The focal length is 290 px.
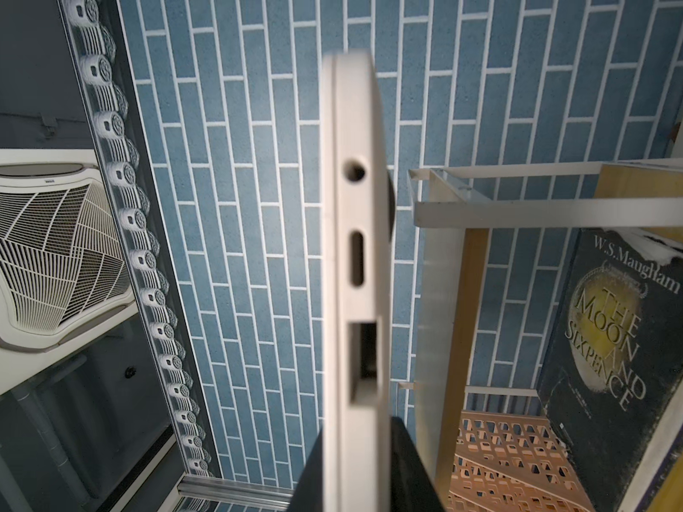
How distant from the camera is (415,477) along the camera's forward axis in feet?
0.21

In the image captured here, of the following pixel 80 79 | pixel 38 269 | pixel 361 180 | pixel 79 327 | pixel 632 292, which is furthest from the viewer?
pixel 79 327

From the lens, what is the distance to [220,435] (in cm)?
75.9

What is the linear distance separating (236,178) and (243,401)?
495mm

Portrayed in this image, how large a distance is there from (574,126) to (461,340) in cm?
44.8

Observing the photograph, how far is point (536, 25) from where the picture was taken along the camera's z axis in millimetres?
398

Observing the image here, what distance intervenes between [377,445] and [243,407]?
0.77m

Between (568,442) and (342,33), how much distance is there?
1.864 feet

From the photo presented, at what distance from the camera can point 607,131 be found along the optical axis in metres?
0.42

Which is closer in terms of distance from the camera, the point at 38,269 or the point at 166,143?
the point at 166,143

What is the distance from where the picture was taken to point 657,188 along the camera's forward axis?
0.735 ft

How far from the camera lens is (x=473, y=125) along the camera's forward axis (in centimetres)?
44.6

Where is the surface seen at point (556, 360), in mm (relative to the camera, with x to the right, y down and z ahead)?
(247, 112, 316)

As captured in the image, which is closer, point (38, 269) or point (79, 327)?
point (38, 269)

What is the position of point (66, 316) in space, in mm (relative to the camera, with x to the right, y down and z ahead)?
(-1361, 281, 1482)

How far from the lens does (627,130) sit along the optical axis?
41.1 centimetres

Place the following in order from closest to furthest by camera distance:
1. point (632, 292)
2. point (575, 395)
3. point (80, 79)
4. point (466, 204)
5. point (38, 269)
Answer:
point (466, 204) < point (632, 292) < point (575, 395) < point (80, 79) < point (38, 269)

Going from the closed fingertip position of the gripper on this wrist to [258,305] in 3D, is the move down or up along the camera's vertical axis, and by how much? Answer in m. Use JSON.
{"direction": "down", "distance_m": 0.045}

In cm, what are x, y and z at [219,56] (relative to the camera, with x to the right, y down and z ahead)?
(-19.7, -30.0, 48.4)

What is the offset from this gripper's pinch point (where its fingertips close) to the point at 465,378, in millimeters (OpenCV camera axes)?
(69, 15, 74)

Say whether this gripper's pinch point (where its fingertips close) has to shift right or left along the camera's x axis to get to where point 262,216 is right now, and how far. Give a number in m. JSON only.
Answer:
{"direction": "left", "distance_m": 0.152}

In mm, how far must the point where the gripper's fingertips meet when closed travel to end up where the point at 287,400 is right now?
656

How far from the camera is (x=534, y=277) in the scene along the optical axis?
46.9 centimetres

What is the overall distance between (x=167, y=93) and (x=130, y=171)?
158 millimetres

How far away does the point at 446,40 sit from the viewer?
42.2cm

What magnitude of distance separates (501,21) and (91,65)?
0.66 metres

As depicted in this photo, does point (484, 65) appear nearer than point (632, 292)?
No
